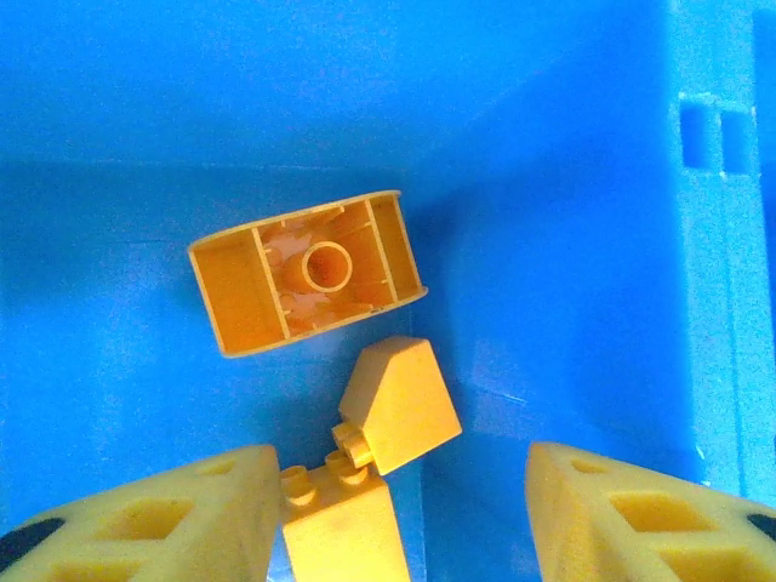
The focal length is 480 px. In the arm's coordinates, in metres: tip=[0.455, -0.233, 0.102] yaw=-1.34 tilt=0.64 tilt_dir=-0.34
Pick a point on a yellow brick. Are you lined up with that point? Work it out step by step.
Yellow brick: pixel (341, 530)
Going straight down, the gripper lands at: (318, 410)
Offset right in the image ≈ 0.000 m
Offset up in the image ≈ -0.029 m
Image right, in the arm's axes = (cos(yaw), sin(yaw)) = (cos(-1.34), sin(-1.34)) = (0.229, -0.973)
Image up, in the arm's axes = (-sin(yaw), cos(yaw)) = (0.973, 0.229)
Move = offset right * image right + offset up * image up = 0.000 * (0.229, -0.973) + (-0.029) * (0.973, 0.229) = (-0.028, -0.007) m
Goal = tip + move = (0.455, -0.233) + (-0.028, -0.007) = (0.427, -0.240) m
Length of the move = sqrt((-0.028)^2 + (-0.007)^2) = 0.029 m
Lined up (within 0.02 m)? 0.029 >= 0.02, so no
